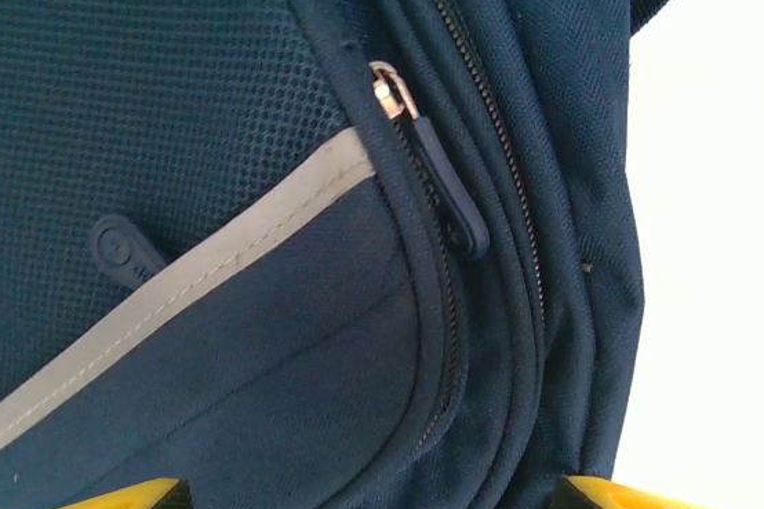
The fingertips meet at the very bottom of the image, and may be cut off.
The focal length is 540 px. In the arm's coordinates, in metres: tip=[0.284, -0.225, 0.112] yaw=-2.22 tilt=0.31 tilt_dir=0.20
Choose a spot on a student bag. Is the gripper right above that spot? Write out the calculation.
Student bag: pixel (268, 389)
Spot straight below the gripper: (392, 454)
Gap right in the picture ≈ -0.026 m
Gap up in the picture ≈ 0.013 m
Picture right, in the arm's axes = (cos(yaw), sin(yaw)) = (cos(-2.22), sin(-2.22)) = (-0.605, -0.797)
Picture up, in the arm's axes = (-sin(yaw), cos(yaw)) = (0.797, -0.605)
Move = gap right × picture right + gap up × picture up = -0.026 × (-0.605, -0.797) + 0.013 × (0.797, -0.605) = (0.026, 0.013) m
Target = tip + move = (0.284, -0.225) + (0.026, 0.013) = (0.310, -0.212) m
Distance to move = √(0.026² + 0.013²) = 0.029 m
Lined up (within 0.02 m)? 0.029 ≥ 0.02, so no
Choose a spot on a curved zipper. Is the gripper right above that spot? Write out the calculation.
Curved zipper: pixel (450, 322)
Spot straight below the gripper: (392, 454)
Gap right in the picture ≈ 0.011 m
Gap up in the picture ≈ 0.028 m
Picture right, in the arm's axes = (cos(yaw), sin(yaw)) = (cos(-2.22), sin(-2.22)) = (-0.605, -0.797)
Picture up, in the arm's axes = (-sin(yaw), cos(yaw)) = (0.797, -0.605)
Move = gap right × picture right + gap up × picture up = 0.011 × (-0.605, -0.797) + 0.028 × (0.797, -0.605) = (0.016, -0.026) m
Target = tip + move = (0.284, -0.225) + (0.016, -0.026) = (0.300, -0.251) m
Distance to move = √(0.016² + (-0.026)²) = 0.031 m
Lined up (within 0.02 m)? 0.031 ≥ 0.02, so no
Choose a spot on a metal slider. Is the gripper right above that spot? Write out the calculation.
Metal slider: pixel (390, 90)
Spot straight below the gripper: (392, 454)
Gap right in the picture ≈ -0.001 m
Gap up in the picture ≈ 0.071 m
Picture right, in the arm's axes = (cos(yaw), sin(yaw)) = (cos(-2.22), sin(-2.22)) = (-0.605, -0.797)
Picture up, in the arm's axes = (-sin(yaw), cos(yaw)) = (0.797, -0.605)
Move = gap right × picture right + gap up × picture up = -0.001 × (-0.605, -0.797) + 0.071 × (0.797, -0.605) = (0.057, -0.042) m
Target = tip + move = (0.284, -0.225) + (0.057, -0.042) = (0.341, -0.267) m
Distance to move = √(0.057² + (-0.042)²) = 0.071 m
Lined up (within 0.02 m)? 0.071 ≥ 0.02, so no
